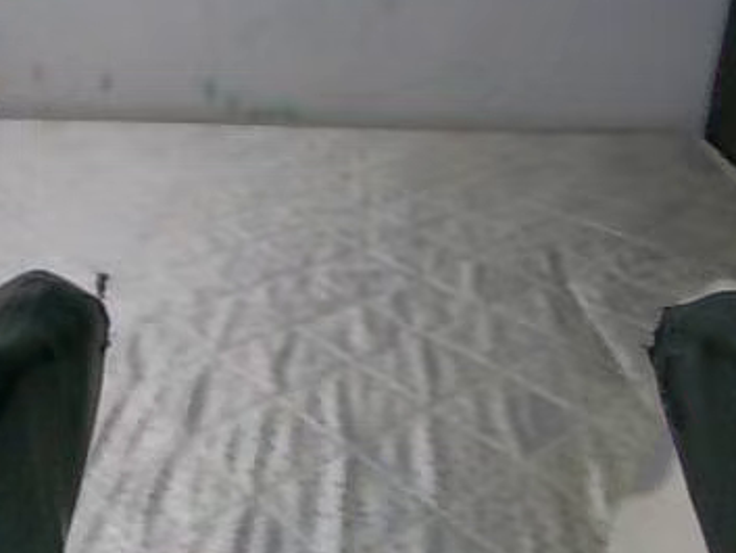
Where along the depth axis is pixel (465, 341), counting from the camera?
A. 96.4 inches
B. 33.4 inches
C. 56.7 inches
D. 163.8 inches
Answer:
B
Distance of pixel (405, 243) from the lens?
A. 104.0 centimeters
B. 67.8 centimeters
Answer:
A
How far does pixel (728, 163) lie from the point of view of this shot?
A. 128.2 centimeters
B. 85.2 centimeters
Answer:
A
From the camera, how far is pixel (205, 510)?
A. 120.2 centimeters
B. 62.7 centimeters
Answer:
B
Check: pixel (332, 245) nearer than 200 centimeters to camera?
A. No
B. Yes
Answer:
B
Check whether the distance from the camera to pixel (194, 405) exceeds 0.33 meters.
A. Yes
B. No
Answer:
A
